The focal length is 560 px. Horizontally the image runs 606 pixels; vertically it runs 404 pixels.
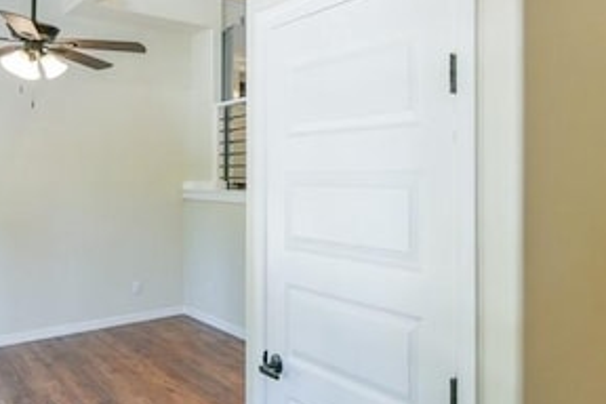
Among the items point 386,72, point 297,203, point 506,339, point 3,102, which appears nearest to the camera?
point 506,339

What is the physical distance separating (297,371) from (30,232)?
4.37 meters

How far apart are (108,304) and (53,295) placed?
0.49 metres

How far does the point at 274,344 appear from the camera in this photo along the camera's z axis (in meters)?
1.91

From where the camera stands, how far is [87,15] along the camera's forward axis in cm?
537

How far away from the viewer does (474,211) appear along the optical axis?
1180 mm

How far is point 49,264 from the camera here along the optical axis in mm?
5559

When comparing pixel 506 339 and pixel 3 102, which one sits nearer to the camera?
pixel 506 339

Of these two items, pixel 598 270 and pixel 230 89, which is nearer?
pixel 598 270

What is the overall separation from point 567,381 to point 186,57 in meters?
5.50

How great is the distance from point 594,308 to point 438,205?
47cm

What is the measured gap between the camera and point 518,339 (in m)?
1.13

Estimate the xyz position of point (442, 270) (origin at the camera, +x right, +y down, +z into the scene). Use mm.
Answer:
(329, 155, 1274)

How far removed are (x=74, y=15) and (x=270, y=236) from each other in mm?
4344

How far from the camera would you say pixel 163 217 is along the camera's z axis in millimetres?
6069

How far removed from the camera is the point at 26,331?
18.1 feet

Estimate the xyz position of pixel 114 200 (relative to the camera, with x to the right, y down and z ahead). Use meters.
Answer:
(-1.76, -0.04, 5.81)

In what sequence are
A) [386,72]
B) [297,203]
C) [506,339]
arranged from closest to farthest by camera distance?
[506,339], [386,72], [297,203]

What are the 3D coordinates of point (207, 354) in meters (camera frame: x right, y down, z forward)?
(-0.73, 1.22, 4.88)

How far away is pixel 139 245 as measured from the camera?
235 inches

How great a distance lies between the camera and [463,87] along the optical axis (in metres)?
1.19

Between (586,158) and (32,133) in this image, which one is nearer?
(586,158)

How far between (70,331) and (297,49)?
475 cm
